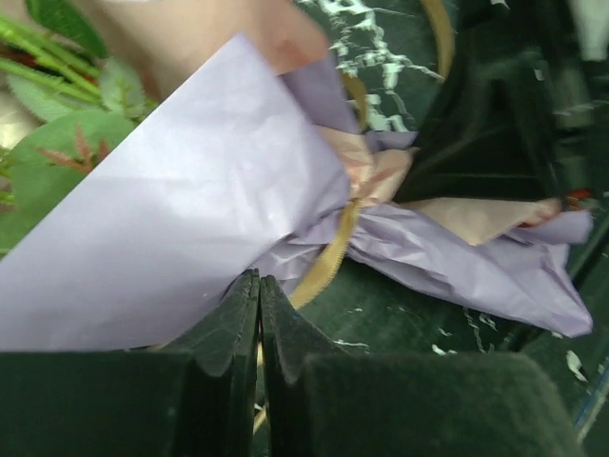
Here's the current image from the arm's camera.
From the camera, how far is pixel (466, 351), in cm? Pixel (466, 351) sits about 28.0 centimetres away.
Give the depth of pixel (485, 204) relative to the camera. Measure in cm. Depth: 22.5 centimetres.
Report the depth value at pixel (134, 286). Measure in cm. It's 12.5 centimetres away.
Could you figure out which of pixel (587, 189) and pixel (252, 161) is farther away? Pixel (587, 189) is further.
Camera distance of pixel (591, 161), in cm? I'd say 15.7 centimetres.
